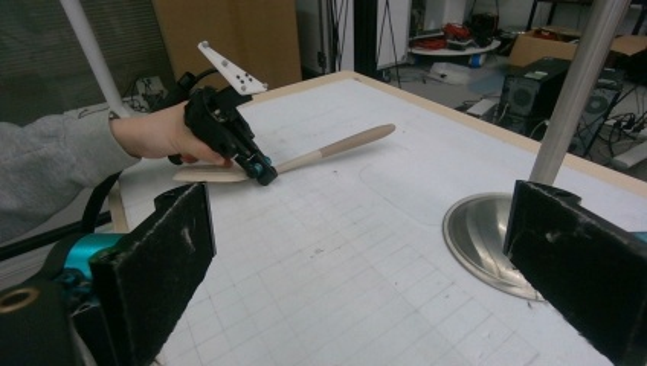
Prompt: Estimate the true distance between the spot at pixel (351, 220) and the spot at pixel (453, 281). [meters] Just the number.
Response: 0.124

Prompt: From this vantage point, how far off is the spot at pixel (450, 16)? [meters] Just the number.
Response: 2.953

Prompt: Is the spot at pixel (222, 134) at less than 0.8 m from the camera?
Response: yes

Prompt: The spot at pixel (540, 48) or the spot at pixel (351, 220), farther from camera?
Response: spot at pixel (540, 48)

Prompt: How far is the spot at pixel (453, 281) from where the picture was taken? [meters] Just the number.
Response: 0.299

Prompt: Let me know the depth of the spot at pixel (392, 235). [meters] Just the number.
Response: 0.351

